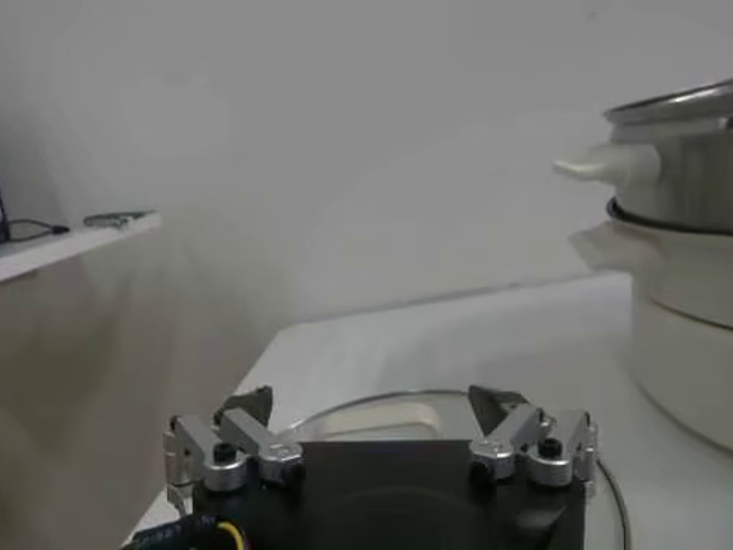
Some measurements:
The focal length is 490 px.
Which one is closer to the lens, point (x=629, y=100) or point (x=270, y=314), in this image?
Point (x=629, y=100)
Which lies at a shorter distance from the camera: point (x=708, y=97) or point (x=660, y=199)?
Point (x=708, y=97)
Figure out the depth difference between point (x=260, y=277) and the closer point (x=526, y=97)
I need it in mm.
Roughly 113 mm
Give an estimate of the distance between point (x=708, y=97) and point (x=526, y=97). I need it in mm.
Roughly 400 mm
